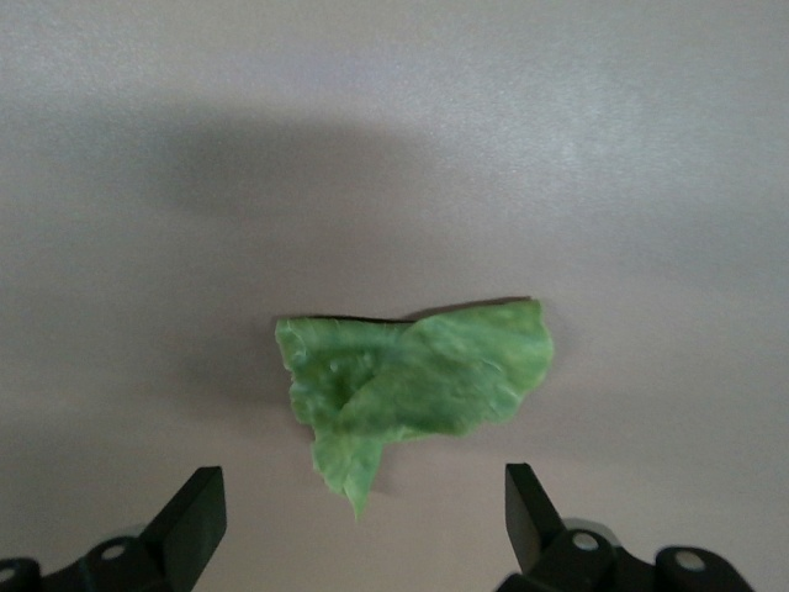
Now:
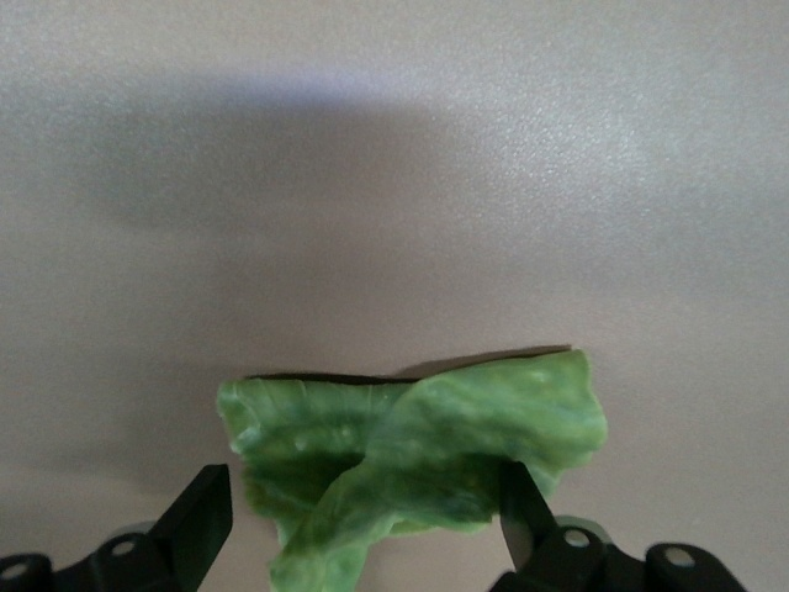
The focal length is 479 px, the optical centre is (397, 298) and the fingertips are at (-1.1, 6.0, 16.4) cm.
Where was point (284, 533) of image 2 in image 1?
[320, 433]
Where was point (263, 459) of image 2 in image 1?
[307, 376]
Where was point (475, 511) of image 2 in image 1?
[463, 420]
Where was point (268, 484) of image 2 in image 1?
[310, 395]
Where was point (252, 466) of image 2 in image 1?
[299, 381]
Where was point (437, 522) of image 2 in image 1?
[435, 429]
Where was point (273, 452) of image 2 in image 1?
[314, 371]
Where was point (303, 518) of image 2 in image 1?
[333, 423]
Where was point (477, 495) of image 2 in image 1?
[464, 407]
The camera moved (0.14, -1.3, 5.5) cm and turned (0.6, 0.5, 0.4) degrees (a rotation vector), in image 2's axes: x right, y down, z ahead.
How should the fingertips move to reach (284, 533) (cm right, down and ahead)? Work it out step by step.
In image 1: (320, 433)
Lens distortion: small
Corrected for the turn = (320, 433) rotated by (-0.6, -0.5, -0.4) degrees = (316, 439)
Parallax in y = 439 − 533 = -94 px
Pixels from centre = 439 − 298 = 141 px
Depth = (focal length × move down − pixels from centre × move ahead) / parallax = (479 × (-1.3) − 141 × 5.5) / (-94) = (-622.7 − 775.5) / (-94) = -1398.2 / (-94) = 14.9 cm
Right of the camera = (x − centre x) × depth / focal length = (284 − 397) × 14.9 / 479 = -3.5 cm
Down from the camera = (y − centre y) × depth / focal length = (533 − 298) × 14.9 / 479 = 7.3 cm
From the fingertips = (right, down, depth) − fingertips = (-3.5, 7.3, 14.9) − (-1.1, 6.0, 16.4) = (-2.4, 1.3, -1.5) cm
Is that point where the fingertips would close? maybe
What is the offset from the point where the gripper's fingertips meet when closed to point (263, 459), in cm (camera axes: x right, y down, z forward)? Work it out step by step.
In image 1: (307, 376)
Lens distortion: small
Corrected for the turn = (307, 376) rotated by (-0.6, -0.5, -0.4) degrees = (303, 382)
Parallax in y = 382 − 459 = -77 px
Pixels from centre = 382 − 298 = 84 px
Depth = (focal length × move down − pixels from centre × move ahead) / parallax = (479 × (-1.3) − 84 × 5.5) / (-77) = (-622.7 − 462) / (-77) = -1084.7 / (-77) = 14.1 cm
Right of the camera = (x − centre x) × depth / focal length = (263 − 397) × 14.1 / 479 = -3.9 cm
Down from the camera = (y − centre y) × depth / focal length = (459 − 298) × 14.1 / 479 = 4.7 cm
From the fingertips = (right, down, depth) − fingertips = (-3.9, 4.7, 14.1) − (-1.1, 6.0, 16.4) = (-2.8, -1.3, -2.3) cm
Is that point where the fingertips would close? maybe
